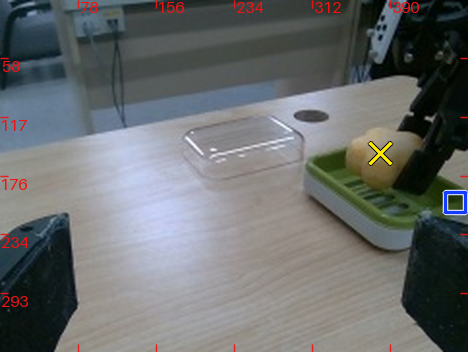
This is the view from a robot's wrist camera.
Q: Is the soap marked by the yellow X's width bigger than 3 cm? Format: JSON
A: {"estimate": true}
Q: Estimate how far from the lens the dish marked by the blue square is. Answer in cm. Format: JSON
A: {"estimate_cm": 34.4}
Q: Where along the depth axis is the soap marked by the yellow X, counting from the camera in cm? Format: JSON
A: {"estimate_cm": 34.5}
